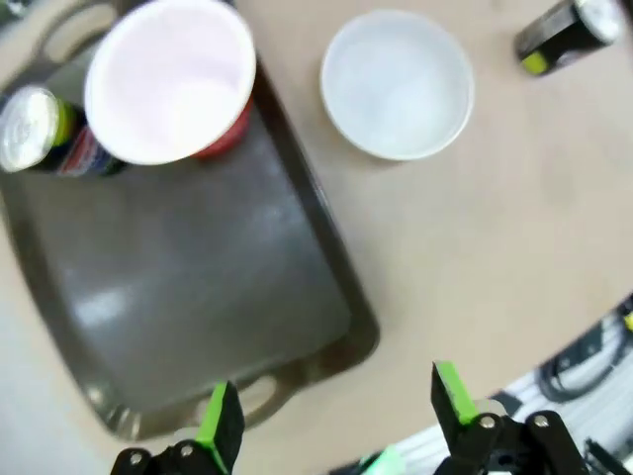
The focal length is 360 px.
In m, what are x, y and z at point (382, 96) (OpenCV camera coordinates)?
(0.054, -0.109, 0.245)

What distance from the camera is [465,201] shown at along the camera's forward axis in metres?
0.27

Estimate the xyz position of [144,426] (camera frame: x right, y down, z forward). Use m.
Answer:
(-0.151, 0.167, 0.278)

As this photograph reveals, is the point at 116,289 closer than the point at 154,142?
No

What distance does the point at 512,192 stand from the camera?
0.27 metres

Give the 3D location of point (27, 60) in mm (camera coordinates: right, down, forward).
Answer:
(-267, -175, 230)

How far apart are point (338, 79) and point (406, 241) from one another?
13.4 cm

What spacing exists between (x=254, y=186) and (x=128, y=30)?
14.8 cm

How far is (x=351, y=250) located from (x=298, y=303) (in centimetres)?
6.0

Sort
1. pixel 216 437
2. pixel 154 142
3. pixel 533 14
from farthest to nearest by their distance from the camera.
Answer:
1. pixel 533 14
2. pixel 154 142
3. pixel 216 437

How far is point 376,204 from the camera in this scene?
0.893 feet

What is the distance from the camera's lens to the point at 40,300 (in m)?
0.26

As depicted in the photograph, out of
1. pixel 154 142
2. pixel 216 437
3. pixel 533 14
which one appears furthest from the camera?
pixel 533 14

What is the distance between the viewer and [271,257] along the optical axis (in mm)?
276

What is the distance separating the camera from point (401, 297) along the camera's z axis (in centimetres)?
28.1

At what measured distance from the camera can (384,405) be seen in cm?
29.6

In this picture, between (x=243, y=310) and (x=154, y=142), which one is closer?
(x=154, y=142)

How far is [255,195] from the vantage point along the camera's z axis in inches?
10.64

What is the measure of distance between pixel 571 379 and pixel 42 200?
0.74 m

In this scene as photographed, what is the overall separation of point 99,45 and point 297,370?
33.2cm

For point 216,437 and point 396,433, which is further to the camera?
point 396,433

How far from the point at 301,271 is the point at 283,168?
8.1 centimetres

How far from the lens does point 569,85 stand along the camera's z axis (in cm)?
25.8
